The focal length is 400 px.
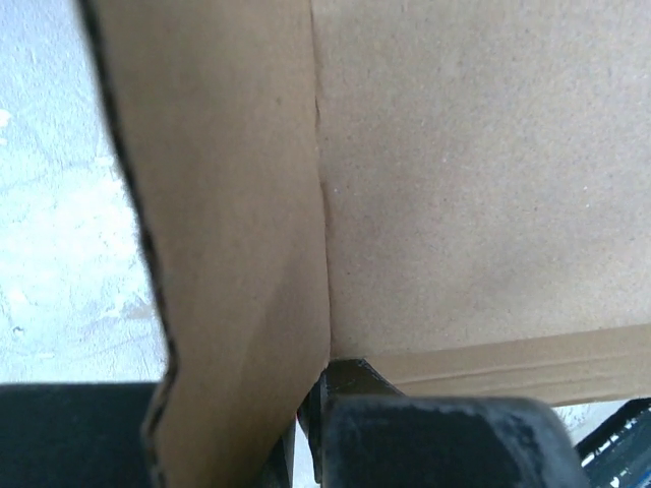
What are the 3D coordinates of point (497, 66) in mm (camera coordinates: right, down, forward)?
(53, -57, 124)

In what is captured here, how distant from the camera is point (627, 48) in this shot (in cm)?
12.6

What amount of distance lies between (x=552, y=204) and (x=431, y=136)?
0.051 meters

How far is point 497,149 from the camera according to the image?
0.135 m

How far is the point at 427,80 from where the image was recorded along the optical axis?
0.125m

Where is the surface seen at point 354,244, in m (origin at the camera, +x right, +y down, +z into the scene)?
(0.008, -0.001, 0.137)

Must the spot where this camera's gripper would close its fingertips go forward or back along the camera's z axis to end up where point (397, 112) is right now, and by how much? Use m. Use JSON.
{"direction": "back", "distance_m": 0.020}

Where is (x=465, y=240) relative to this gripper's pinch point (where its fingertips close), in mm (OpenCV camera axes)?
(57, -27, -6)

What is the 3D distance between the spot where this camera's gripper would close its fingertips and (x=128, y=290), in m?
0.071

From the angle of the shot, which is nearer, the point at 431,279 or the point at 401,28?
the point at 401,28

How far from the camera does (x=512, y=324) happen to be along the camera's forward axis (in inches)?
5.99

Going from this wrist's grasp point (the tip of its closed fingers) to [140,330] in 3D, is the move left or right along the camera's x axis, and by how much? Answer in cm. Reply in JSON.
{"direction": "left", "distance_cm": 6.9}

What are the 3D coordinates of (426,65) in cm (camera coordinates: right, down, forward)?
(3.0, -5.7, 12.4)

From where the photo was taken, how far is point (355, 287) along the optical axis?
138 mm

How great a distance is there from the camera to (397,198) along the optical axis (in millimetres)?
138

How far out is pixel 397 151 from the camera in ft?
0.437

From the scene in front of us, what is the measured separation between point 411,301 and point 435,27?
0.090 meters

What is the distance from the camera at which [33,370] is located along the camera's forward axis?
0.151m

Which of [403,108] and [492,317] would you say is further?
[492,317]

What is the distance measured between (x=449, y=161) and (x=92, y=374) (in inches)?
6.34

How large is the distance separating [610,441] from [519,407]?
1.140 ft

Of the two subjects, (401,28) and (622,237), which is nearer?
(401,28)

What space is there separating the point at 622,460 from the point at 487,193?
29.5 cm

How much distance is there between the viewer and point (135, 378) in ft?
0.540

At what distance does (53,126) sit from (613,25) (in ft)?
0.603
